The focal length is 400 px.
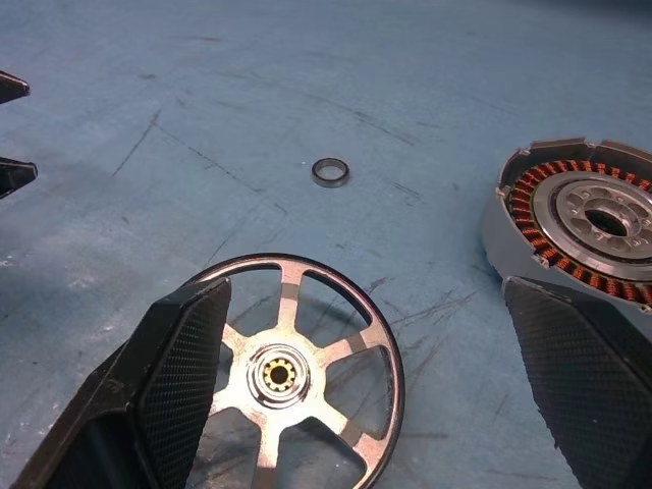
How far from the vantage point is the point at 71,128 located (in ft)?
0.819

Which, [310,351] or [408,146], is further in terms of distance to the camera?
[408,146]

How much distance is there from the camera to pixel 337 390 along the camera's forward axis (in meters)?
0.153

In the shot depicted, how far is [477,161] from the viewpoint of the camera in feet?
0.772

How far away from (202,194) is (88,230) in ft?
0.193

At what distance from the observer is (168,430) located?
6.7 cm

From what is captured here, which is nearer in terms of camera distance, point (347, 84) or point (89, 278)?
point (89, 278)

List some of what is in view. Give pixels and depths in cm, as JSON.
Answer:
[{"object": "spoked rotor", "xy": [296, 372], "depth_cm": 13.3}]

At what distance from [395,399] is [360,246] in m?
0.080

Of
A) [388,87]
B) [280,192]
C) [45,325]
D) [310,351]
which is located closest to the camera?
[310,351]

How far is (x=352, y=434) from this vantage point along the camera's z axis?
129 millimetres

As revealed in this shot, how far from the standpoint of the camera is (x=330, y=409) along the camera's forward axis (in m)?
0.129

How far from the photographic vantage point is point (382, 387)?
0.154m

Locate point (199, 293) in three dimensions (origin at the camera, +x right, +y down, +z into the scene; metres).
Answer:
(-0.026, 0.010, 0.085)

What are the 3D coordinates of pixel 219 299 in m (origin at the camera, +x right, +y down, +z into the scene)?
(-0.024, 0.013, 0.095)

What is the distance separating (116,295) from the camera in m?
0.179

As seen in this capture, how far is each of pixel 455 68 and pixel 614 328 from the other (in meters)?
0.277

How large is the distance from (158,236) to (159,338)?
5.50 inches
